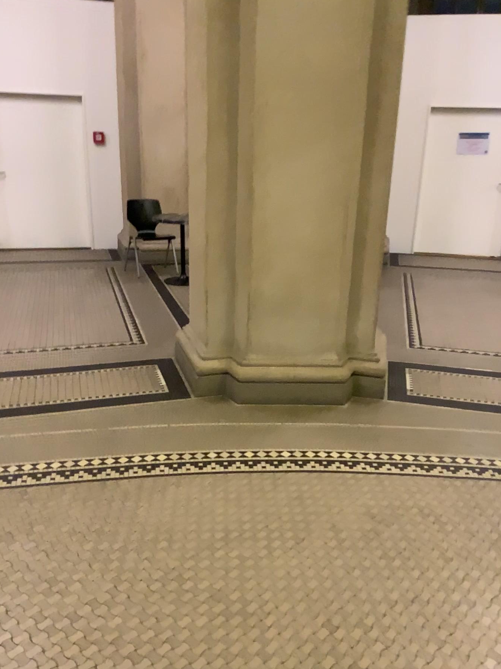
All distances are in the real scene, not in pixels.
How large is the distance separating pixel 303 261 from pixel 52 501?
1832 mm

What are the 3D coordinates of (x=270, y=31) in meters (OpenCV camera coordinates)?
(0.10, -1.55, 3.01)

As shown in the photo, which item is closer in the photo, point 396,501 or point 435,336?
point 396,501

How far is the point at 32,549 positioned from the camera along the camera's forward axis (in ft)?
7.42

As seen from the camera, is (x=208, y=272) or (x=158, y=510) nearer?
(x=158, y=510)

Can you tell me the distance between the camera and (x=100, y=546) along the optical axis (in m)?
2.28

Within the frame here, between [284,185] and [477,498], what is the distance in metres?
1.86

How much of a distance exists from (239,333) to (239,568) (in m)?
1.64

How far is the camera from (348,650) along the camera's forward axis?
1834mm

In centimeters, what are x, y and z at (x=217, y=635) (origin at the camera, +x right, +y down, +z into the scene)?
(-10, 95, 187)

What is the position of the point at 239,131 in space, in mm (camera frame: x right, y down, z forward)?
(-59, -1104, 3214)

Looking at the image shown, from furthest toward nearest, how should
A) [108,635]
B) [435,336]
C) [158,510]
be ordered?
1. [435,336]
2. [158,510]
3. [108,635]

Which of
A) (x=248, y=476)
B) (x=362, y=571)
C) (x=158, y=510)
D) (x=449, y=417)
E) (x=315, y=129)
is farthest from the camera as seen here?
(x=449, y=417)

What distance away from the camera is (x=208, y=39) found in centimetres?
320

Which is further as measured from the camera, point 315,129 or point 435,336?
point 435,336

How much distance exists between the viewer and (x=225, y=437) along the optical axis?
3.06 meters

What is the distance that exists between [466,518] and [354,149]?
197 cm

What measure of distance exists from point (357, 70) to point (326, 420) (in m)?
1.89

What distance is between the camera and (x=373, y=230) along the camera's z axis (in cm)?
341

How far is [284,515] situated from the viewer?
2.50 metres

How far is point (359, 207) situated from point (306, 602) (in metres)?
2.15

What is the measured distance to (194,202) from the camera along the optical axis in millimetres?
3731

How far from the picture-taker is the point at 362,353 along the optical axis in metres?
3.72
